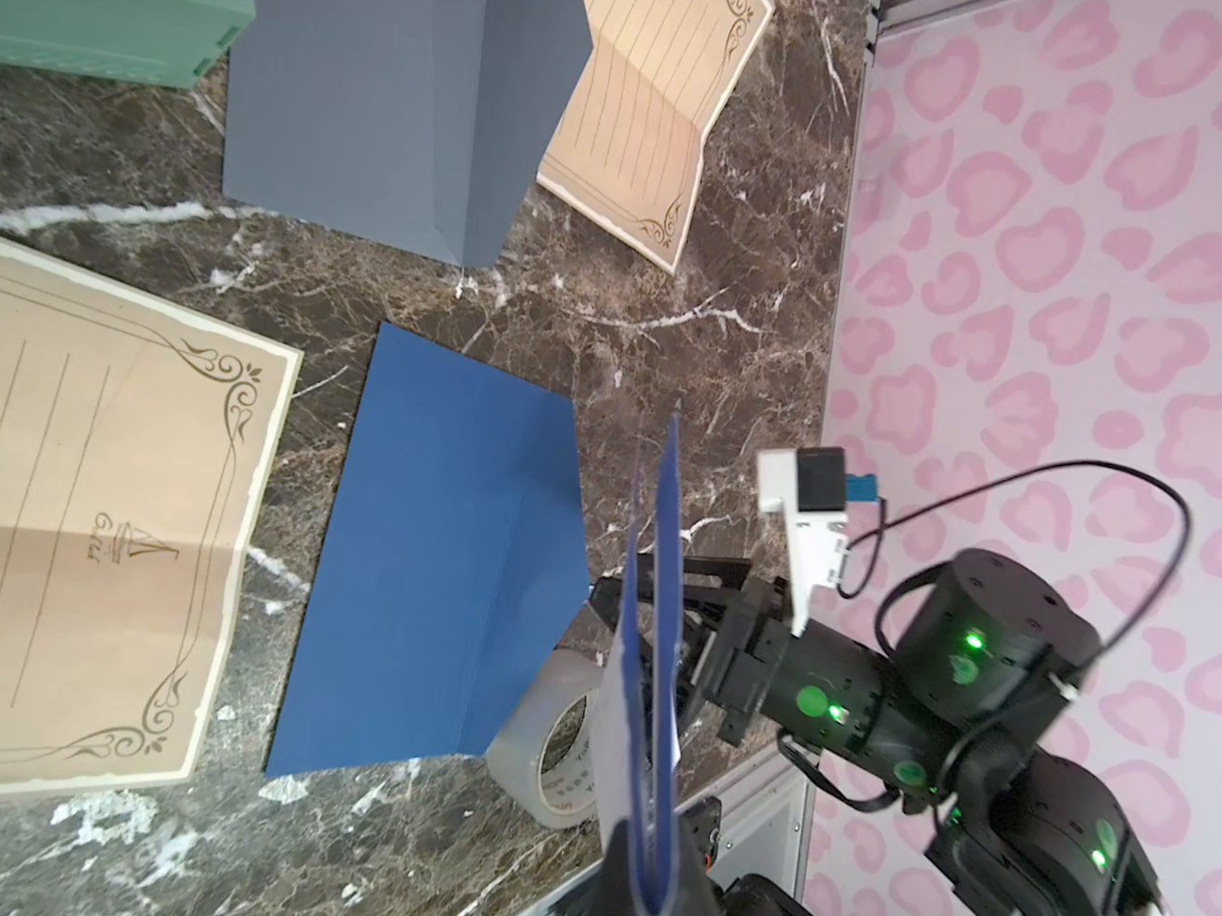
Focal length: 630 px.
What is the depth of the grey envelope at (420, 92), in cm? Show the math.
True size ≈ 15.0 cm
Opposite edges: (228, 83), (567, 100)
Size in the image = √((567 - 228)² + (100 - 83)²) = 339 px
Distance from the camera = focal length · true size / size in the image = 630 · 15.0 / 339 = 27.9 cm
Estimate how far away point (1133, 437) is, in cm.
55.7
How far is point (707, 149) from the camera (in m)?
0.46
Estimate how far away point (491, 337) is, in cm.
36.3
